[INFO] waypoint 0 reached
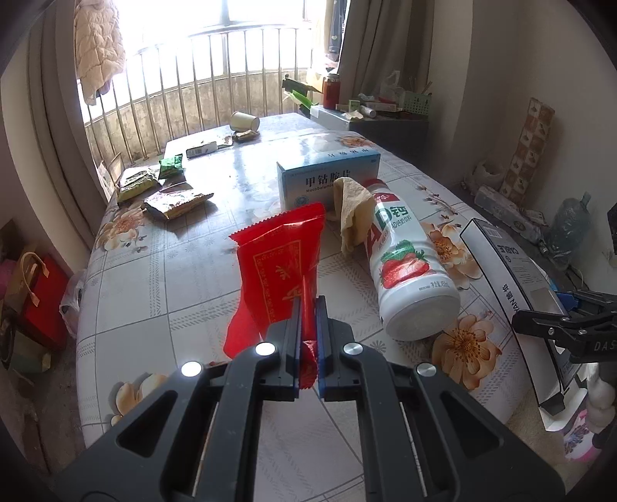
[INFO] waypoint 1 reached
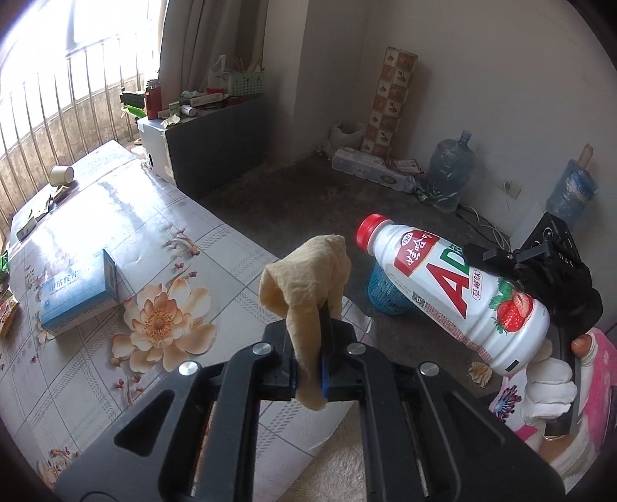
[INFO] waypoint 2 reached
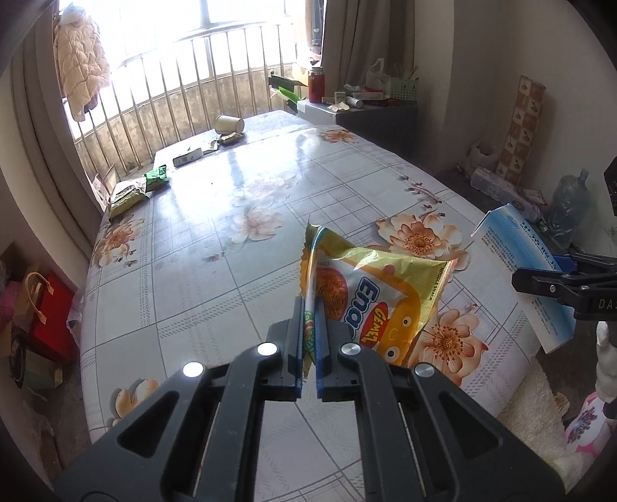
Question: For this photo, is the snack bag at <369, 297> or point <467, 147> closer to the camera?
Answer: snack bag at <369, 297>

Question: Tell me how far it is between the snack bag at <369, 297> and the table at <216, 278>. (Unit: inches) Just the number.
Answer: 7.3

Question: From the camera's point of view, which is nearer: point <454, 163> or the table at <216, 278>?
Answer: table at <216, 278>

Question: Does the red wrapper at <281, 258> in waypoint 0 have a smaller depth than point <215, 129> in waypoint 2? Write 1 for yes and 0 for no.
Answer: 1

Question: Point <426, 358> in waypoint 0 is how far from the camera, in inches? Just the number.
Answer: 6.6

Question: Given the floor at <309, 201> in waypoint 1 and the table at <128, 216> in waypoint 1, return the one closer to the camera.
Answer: table

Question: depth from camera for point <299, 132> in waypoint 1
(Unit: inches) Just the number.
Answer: 48.7

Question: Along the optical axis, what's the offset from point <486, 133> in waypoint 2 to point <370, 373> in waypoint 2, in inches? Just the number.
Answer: -45.4

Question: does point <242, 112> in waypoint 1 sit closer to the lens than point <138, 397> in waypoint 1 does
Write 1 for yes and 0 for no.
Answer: 0

